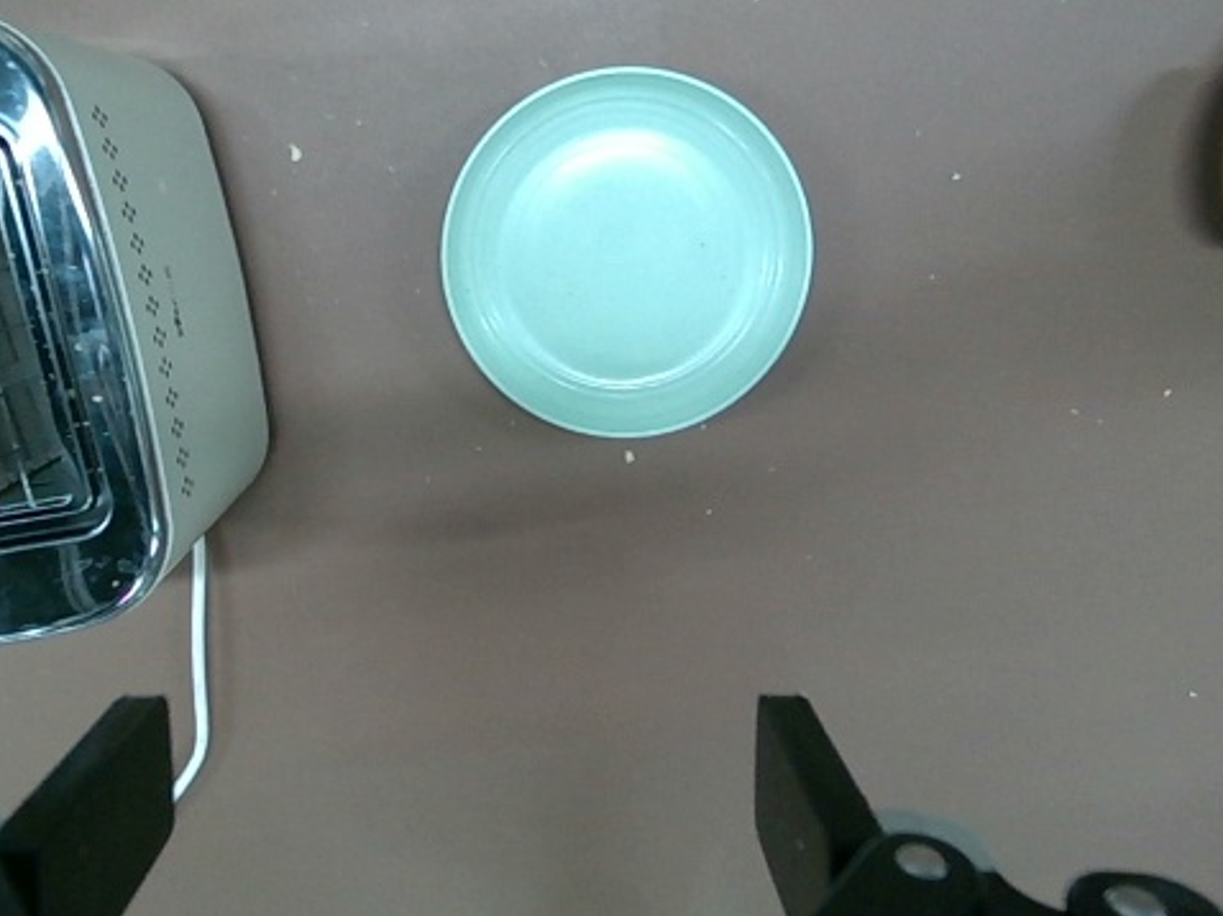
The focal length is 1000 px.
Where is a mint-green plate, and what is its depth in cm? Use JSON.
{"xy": [628, 229], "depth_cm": 54.4}
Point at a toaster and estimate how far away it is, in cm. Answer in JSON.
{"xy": [29, 188], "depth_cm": 36.6}
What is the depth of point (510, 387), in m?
0.545
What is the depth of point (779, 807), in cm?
13.7
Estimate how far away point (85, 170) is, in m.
0.375
